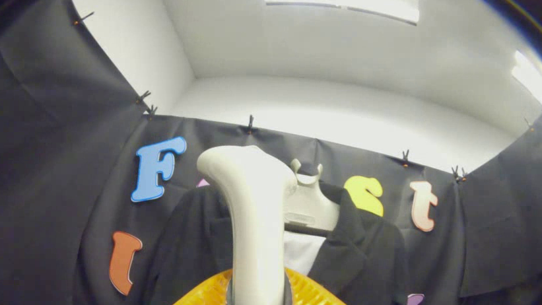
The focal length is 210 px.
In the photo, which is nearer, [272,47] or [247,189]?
[247,189]

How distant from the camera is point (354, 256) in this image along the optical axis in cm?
22.6

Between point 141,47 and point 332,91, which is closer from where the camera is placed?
point 141,47

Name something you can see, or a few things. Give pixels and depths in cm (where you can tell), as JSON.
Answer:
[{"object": "hanger", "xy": [311, 200]}, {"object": "cream-white garment steamer", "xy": [253, 232], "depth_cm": 10.8}, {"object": "dark jacket", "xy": [362, 252], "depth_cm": 23.5}]

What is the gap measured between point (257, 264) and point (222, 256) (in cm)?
15.2

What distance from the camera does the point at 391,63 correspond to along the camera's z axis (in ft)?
5.099

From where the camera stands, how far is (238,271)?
0.314 feet

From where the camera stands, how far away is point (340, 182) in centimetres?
88.3

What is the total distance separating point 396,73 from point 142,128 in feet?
6.844

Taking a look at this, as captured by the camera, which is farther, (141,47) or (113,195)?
(141,47)

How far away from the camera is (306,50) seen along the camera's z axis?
1737 mm

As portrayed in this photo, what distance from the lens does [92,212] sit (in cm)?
58.2

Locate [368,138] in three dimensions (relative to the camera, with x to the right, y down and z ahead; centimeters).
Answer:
(62.2, -12.3, 127.2)

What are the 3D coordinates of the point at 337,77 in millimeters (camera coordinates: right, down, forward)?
(656, -875, 1925)

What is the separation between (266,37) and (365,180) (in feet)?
5.401

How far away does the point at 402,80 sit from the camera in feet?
5.455

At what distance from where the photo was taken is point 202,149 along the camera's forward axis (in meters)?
0.935

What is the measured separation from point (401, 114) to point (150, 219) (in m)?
1.811
